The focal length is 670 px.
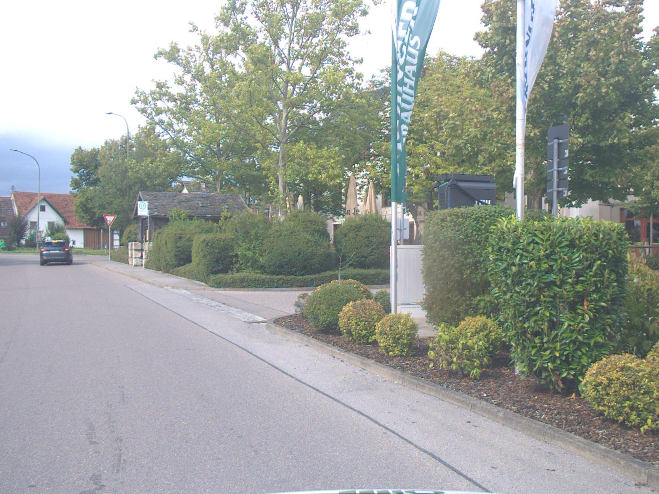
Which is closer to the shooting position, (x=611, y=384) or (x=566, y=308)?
(x=611, y=384)

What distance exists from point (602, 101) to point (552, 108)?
3.92 feet

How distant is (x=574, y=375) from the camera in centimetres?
573

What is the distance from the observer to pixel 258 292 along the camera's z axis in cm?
2009

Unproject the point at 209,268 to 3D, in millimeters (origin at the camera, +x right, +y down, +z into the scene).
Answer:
(-3863, 646, 21640)

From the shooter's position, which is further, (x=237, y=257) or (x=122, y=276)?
(x=122, y=276)

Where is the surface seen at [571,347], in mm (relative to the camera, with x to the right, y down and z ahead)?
(2071, 821, 5620)

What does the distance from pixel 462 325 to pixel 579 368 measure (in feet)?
8.02

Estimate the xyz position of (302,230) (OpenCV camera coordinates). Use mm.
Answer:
(-850, -503, 21445)

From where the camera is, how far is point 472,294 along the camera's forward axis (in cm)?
864

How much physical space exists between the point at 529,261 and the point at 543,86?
27.2 feet

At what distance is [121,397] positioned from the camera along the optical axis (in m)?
6.90

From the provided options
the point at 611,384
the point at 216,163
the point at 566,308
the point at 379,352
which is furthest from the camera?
the point at 216,163

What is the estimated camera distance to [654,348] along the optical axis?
649cm

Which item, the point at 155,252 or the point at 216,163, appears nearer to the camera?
the point at 155,252

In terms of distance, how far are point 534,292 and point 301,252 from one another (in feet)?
50.5

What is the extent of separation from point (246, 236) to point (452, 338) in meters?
15.0

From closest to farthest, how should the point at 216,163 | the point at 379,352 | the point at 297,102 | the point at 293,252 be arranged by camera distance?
the point at 379,352 → the point at 293,252 → the point at 297,102 → the point at 216,163

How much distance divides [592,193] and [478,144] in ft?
8.92

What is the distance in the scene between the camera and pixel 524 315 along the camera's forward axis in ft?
19.0

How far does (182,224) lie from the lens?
95.2 feet

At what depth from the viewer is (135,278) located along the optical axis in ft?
93.3

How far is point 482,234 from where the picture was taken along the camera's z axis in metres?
8.07
